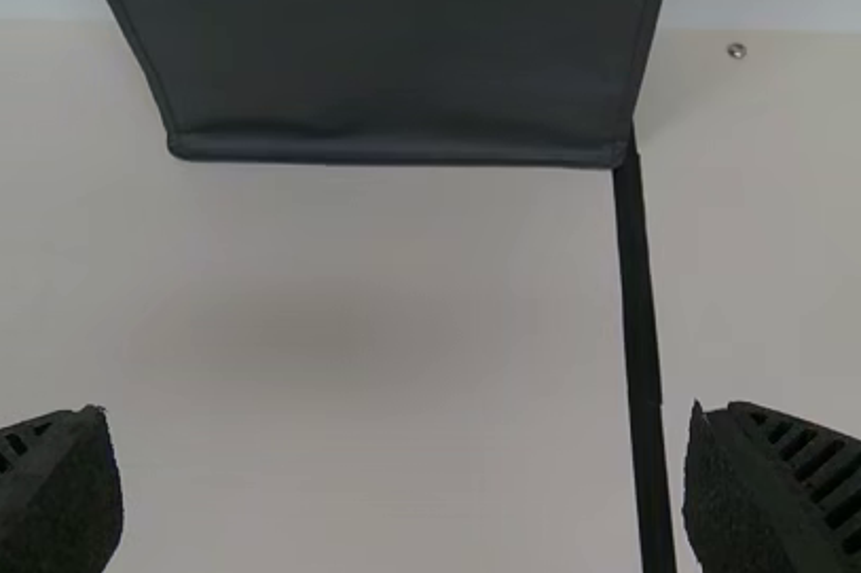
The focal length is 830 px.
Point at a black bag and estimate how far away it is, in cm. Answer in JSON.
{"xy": [318, 15], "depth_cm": 43.3}
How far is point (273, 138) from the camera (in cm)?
52.3
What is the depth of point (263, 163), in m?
0.53
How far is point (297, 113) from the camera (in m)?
0.50
